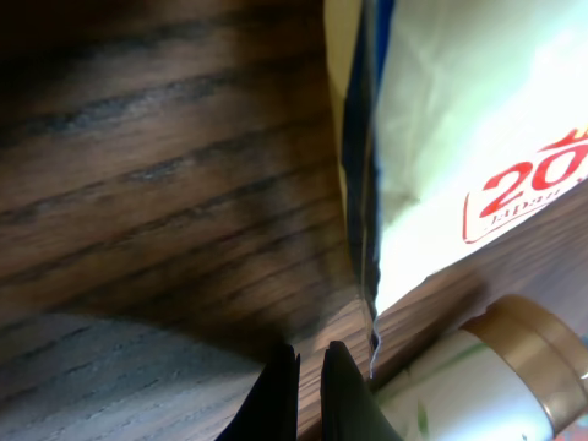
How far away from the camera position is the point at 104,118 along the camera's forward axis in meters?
0.044

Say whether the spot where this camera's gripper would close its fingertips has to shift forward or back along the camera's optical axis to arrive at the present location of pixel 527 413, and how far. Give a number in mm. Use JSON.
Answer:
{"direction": "forward", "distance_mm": 27}

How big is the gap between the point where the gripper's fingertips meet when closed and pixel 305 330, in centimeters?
0.8

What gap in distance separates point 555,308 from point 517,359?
0.214m

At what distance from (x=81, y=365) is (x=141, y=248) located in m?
0.023

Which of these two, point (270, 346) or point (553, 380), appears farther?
point (553, 380)

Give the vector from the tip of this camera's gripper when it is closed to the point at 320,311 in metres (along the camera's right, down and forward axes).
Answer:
(0.006, -0.012, 0.001)

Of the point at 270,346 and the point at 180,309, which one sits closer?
the point at 180,309

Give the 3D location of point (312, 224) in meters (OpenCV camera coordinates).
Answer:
(0.004, 0.001, 0.075)

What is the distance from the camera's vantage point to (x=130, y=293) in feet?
0.199

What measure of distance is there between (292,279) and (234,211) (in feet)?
0.083

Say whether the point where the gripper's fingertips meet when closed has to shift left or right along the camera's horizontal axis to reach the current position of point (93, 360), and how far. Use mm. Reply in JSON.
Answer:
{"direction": "left", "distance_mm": 33}

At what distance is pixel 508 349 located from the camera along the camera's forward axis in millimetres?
131

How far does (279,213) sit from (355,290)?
4.1cm

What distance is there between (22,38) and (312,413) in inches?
5.16

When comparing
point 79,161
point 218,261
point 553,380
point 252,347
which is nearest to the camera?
point 79,161

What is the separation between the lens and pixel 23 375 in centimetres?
5.8

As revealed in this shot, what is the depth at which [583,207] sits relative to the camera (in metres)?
0.180

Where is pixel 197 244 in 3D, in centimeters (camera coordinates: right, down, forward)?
(-1.5, 0.4, 6.2)

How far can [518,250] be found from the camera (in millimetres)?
159

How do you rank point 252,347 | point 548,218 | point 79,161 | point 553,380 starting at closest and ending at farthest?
point 79,161
point 252,347
point 553,380
point 548,218

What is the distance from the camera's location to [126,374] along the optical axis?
7.1 cm

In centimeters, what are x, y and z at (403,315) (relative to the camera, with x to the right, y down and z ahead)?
(3.6, 3.1, 12.9)

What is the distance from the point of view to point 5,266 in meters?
0.047

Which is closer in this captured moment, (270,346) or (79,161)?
(79,161)

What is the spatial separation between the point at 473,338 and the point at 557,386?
0.028 metres

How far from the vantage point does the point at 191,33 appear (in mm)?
44
